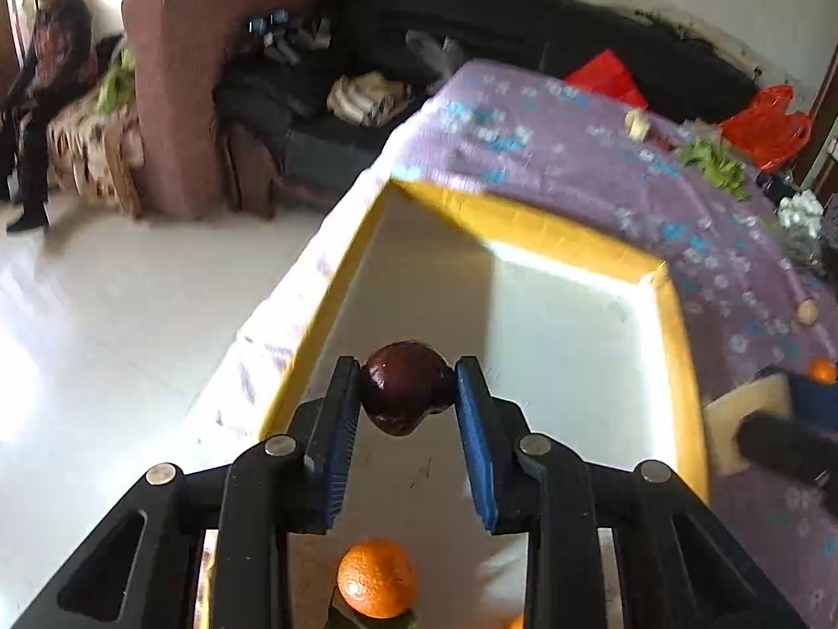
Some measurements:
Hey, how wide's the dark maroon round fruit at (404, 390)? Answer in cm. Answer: 2.6cm
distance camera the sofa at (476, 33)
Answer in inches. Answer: 50.1in
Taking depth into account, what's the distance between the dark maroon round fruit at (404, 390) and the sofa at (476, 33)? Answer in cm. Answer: 147.6cm
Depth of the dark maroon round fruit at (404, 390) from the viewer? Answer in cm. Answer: 10.0cm
